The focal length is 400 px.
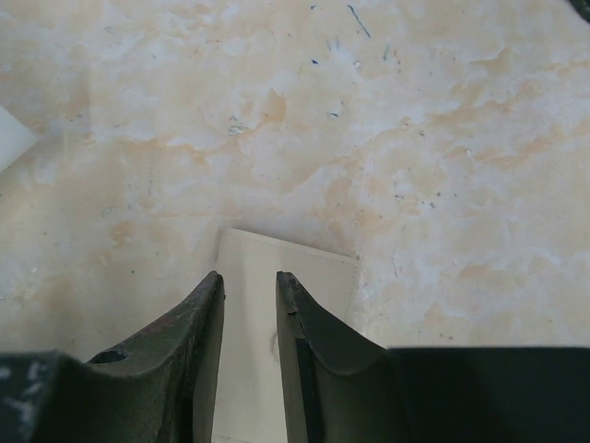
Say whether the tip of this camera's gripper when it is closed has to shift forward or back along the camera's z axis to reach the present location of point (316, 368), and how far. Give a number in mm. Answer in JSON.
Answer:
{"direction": "back", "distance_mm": 81}

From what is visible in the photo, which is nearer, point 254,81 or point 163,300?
point 163,300

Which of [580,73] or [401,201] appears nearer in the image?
[401,201]

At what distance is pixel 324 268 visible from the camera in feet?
0.73

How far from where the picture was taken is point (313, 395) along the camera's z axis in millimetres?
65

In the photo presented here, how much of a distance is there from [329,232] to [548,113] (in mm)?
155

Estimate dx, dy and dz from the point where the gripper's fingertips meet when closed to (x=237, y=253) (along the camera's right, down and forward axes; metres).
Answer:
(-0.016, -0.004, 0.071)

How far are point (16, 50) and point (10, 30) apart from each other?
0.50 inches

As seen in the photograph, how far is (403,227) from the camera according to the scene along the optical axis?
0.23 metres

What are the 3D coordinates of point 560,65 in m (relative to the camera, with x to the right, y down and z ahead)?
(0.164, -0.097, 0.260)

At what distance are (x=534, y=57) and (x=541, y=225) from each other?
10.5cm

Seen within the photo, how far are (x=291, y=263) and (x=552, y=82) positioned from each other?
0.20 meters

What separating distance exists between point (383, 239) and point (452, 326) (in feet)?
0.20

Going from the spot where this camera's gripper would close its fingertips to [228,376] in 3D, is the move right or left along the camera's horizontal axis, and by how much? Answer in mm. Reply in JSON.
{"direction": "left", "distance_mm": 20}

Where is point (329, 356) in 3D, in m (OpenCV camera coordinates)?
(0.006, 0.025, 0.073)

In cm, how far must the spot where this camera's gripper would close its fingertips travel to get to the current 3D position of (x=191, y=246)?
8.2

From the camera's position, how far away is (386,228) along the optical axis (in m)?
0.23

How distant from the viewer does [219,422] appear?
0.21 m

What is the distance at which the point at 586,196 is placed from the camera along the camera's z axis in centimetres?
25.2

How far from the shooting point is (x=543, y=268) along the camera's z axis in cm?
24.3

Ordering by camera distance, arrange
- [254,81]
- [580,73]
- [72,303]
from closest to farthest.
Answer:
[72,303], [254,81], [580,73]

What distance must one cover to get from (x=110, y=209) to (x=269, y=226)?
0.09m

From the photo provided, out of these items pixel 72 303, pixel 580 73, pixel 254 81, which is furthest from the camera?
pixel 580 73

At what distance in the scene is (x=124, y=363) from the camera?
67 mm

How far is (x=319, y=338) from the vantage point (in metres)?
0.09

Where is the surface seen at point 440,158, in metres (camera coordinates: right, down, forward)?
(0.085, -0.037, 0.243)

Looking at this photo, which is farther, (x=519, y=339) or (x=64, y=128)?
(x=519, y=339)
